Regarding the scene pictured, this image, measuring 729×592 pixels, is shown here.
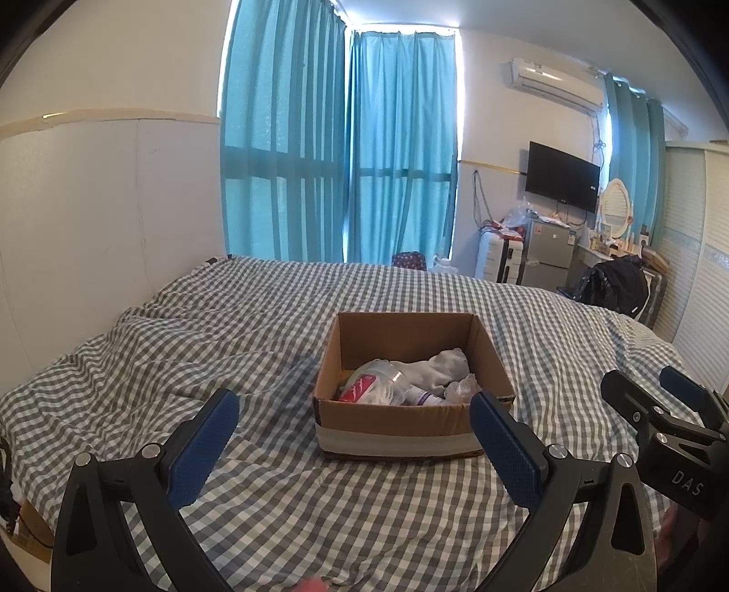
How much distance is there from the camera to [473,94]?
1.580 meters

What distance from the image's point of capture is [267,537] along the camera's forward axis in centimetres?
18.9

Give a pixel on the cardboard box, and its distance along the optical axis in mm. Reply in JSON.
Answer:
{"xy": [412, 421], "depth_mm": 255}

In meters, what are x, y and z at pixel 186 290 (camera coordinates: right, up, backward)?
(-0.404, 0.052, -0.589)

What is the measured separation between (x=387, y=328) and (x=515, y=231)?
1.844 meters

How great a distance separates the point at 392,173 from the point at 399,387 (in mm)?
2171

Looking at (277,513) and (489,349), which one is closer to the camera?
(277,513)

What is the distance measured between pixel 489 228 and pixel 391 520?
208.6 centimetres

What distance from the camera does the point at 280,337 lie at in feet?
1.602

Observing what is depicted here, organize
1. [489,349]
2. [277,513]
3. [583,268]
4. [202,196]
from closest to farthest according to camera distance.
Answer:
[277,513] → [489,349] → [202,196] → [583,268]

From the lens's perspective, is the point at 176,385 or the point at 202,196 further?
the point at 202,196

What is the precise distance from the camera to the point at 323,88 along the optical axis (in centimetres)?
137.1

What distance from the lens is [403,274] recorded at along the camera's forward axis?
0.731 metres

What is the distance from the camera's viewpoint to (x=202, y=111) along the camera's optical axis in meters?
0.584

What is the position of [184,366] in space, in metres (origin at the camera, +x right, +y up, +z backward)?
(-0.271, -0.088, -0.386)

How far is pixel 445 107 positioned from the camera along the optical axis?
174.4cm

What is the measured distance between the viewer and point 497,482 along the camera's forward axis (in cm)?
25.4

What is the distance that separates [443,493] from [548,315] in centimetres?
49.4
